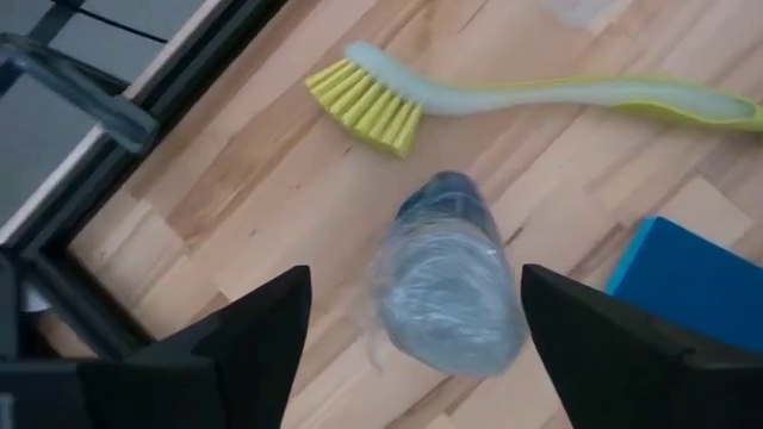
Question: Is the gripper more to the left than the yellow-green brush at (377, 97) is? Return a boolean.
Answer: false

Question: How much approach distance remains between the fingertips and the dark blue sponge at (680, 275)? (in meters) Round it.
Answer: 0.09 m

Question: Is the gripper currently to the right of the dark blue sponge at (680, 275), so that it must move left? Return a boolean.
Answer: false

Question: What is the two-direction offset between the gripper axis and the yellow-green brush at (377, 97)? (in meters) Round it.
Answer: left 0.01 m, up 0.05 m

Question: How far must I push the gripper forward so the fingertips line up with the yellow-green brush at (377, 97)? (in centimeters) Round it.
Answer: 12 cm

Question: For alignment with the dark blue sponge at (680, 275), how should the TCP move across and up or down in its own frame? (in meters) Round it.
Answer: right 0.15 m, down 0.05 m

